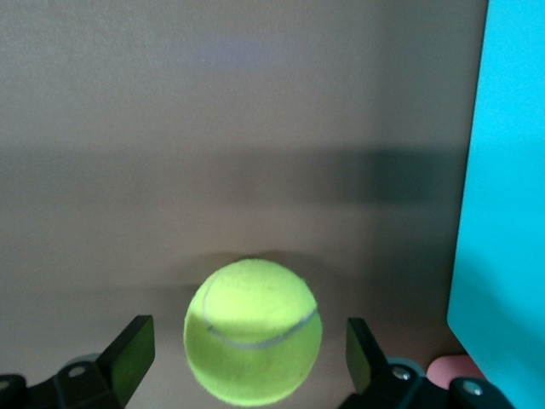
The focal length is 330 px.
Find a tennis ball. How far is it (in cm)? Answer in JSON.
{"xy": [252, 325], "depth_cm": 15.3}
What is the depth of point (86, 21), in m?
0.143
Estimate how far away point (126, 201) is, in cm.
16.7
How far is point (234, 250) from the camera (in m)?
0.180
